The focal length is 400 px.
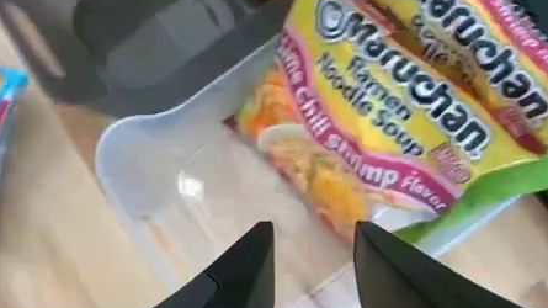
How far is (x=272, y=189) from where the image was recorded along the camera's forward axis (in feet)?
0.86

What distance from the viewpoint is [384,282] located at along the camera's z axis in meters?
0.08

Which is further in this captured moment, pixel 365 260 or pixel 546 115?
pixel 546 115

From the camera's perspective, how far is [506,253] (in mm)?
233

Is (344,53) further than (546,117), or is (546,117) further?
(344,53)

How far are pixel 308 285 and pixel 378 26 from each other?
0.16 m

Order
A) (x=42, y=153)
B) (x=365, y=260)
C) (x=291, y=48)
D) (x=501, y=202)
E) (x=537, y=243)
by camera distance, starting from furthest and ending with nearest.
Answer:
(x=42, y=153)
(x=537, y=243)
(x=291, y=48)
(x=501, y=202)
(x=365, y=260)

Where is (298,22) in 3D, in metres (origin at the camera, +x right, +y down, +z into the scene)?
(0.012, -0.065, 0.201)

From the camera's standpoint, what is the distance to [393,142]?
17.8 centimetres

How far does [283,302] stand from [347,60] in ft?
0.50

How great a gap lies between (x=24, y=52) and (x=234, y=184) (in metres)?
0.14

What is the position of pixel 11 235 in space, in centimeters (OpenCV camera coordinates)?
(-18.4, 5.8, 27.9)

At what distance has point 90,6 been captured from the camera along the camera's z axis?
305 millimetres

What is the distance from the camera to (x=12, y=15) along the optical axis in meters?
0.22

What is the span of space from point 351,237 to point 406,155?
0.05 m

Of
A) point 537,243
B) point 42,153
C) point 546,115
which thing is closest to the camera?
point 546,115

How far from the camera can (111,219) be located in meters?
0.27

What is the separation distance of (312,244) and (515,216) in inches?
4.88

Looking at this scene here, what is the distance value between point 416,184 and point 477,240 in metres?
0.09

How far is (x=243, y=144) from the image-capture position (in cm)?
27.0

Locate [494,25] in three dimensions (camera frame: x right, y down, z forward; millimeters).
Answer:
(87, -51, 157)

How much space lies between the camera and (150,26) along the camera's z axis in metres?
0.30

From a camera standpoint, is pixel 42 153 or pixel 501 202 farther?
pixel 42 153
